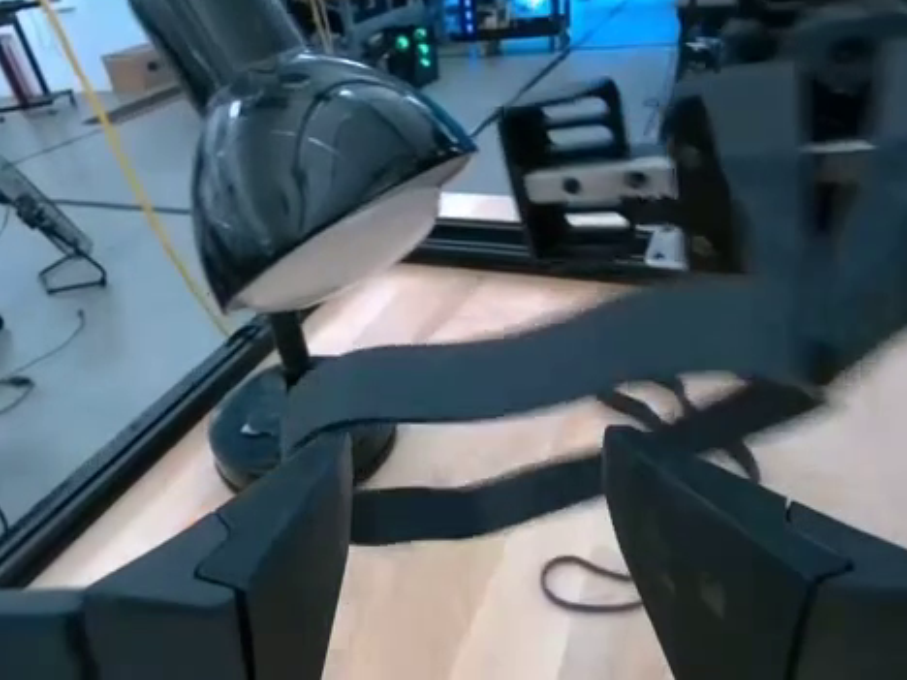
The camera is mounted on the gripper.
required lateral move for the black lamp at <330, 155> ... left
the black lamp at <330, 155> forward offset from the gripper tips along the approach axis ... 15 centimeters
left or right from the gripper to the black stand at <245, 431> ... left
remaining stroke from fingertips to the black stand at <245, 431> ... 27 centimeters
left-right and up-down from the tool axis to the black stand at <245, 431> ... left by 12 centimeters and down by 14 centimeters
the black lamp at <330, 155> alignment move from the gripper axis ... left by 4 centimeters and up by 4 centimeters
